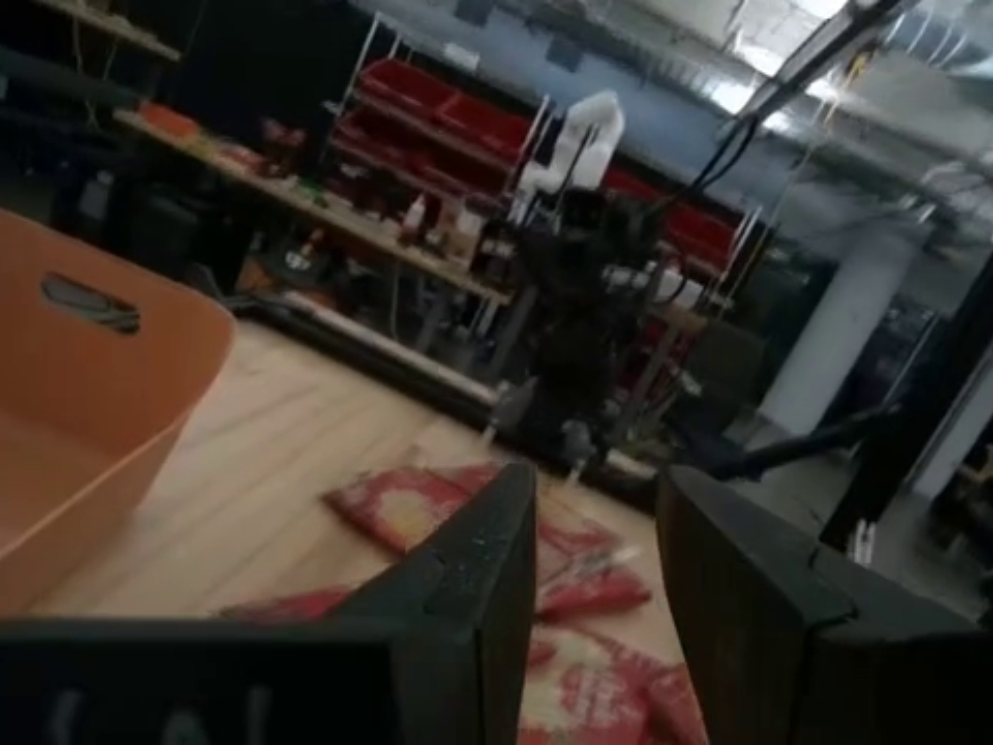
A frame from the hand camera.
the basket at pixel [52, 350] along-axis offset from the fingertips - 11.0 in.
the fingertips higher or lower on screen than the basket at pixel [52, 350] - Lower.
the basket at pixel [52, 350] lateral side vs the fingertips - Left.
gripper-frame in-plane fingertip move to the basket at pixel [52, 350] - Left by 11.9 in and down by 2.5 in.
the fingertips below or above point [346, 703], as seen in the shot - Above.
